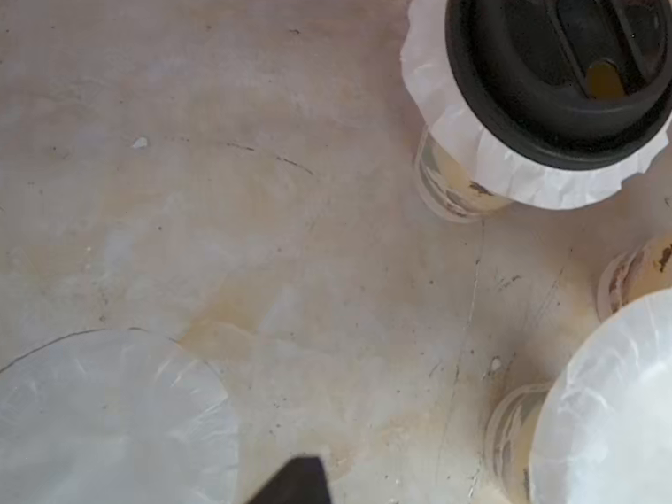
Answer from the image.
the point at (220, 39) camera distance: 37.2 cm
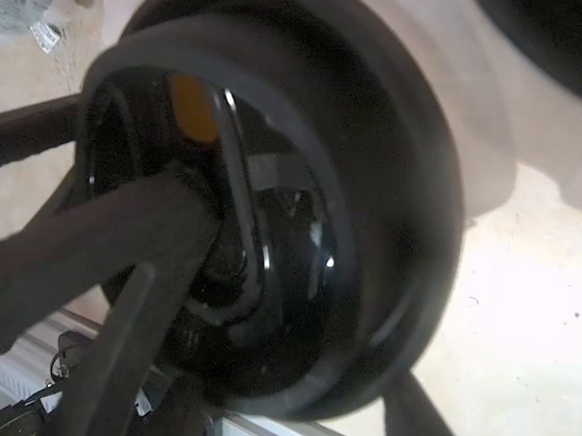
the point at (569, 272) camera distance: 22.0 cm
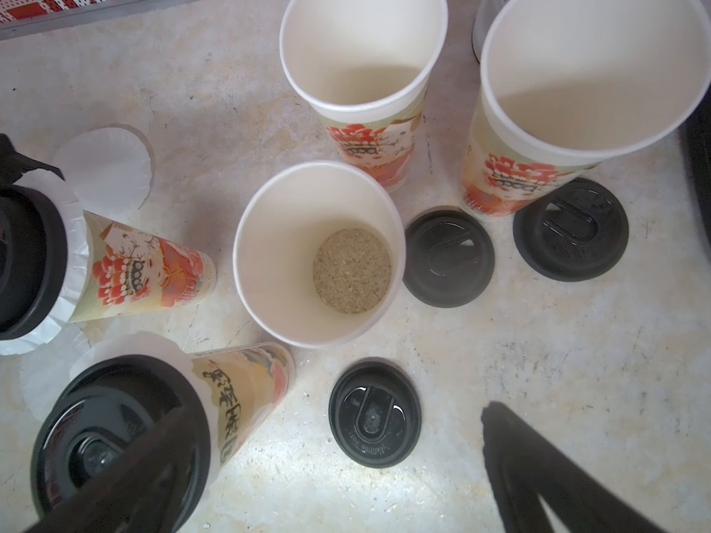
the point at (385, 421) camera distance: 28.0 cm
